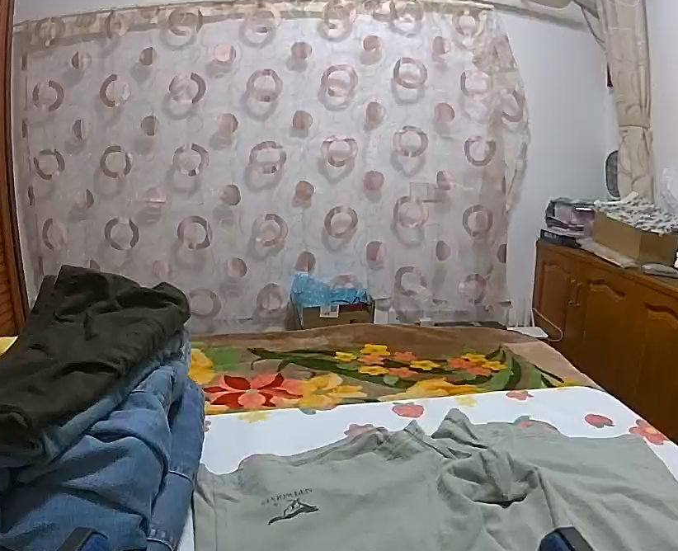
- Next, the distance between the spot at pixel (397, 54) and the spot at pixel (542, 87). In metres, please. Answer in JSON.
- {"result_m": 0.69}
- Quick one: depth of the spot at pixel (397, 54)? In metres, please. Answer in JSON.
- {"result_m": 2.09}
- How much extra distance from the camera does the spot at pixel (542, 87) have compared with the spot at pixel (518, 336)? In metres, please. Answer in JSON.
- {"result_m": 0.55}
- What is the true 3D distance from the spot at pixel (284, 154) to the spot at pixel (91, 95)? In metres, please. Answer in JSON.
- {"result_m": 0.88}
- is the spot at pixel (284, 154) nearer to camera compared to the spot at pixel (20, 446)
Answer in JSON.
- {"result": false}
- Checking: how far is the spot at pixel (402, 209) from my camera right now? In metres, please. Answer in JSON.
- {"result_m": 2.20}
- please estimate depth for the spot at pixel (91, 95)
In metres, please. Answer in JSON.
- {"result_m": 1.94}
